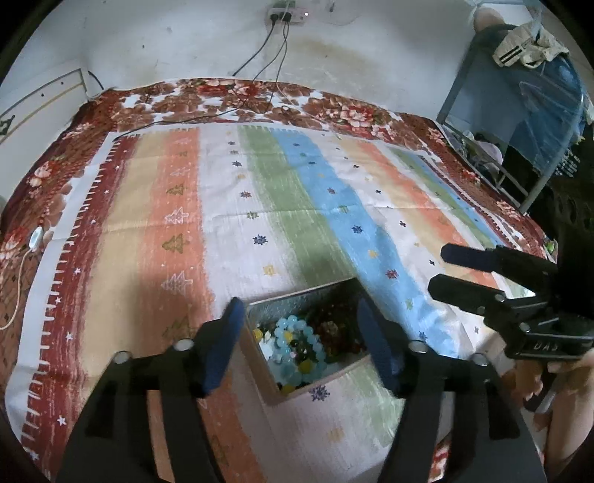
[request] Tell me the distance between the camera and pixel (301,428).
[a] 114 mm
[b] 184 mm
[reply] [b] 184 mm
[request] Distance from camera to pixel (173,217): does it exceed 800 mm?
[a] No
[b] Yes
[reply] [a] No
[request] Does the camera see pixel (147,237) from a shorter distance than pixel (271,140)?
[a] Yes
[b] No
[reply] [a] Yes
[request] What distance separates pixel (397,336) from the camera?
[a] 79 mm
[b] 133 mm
[c] 28 mm
[d] 47 mm
[reply] [a] 79 mm
[request] Say the depth of pixel (389,313).
[a] 2696 mm
[b] 314 mm
[c] 643 mm
[d] 1317 mm
[reply] [b] 314 mm
[request] Tell me the distance from the viewpoint to pixel (184,387).
[a] 179 mm
[b] 52 mm
[c] 334 mm
[d] 96 mm
[reply] [b] 52 mm
[request] If you measured straight from pixel (389,313) to pixel (184,387) with a ruler, what would you get?
[a] 202 mm
[b] 317 mm
[c] 495 mm
[reply] [b] 317 mm
